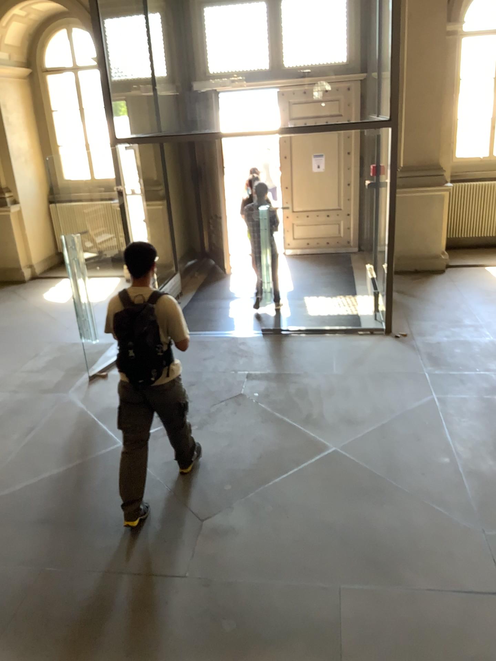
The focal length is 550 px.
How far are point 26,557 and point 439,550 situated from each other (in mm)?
2544

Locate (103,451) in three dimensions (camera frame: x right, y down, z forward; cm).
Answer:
(-119, 106, 457)

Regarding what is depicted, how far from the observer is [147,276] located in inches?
138

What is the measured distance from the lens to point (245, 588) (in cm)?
314

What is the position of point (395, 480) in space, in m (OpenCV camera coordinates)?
(1.06, 1.12, 3.96)

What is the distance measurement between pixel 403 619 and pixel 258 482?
4.67ft

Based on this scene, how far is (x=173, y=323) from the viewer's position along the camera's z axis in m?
3.49

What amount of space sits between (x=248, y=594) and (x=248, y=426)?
1.84m

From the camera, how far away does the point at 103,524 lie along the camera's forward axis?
3717 millimetres

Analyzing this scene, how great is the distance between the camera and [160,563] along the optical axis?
132 inches

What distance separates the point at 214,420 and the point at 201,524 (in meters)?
1.39

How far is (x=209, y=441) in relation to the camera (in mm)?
4645

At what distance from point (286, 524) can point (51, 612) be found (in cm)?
148

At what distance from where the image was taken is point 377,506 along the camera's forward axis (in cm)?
372

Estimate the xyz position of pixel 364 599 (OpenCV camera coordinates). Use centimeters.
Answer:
(64, 151, 302)

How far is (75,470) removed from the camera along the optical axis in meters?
4.32

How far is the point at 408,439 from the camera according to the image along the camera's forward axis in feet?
14.5
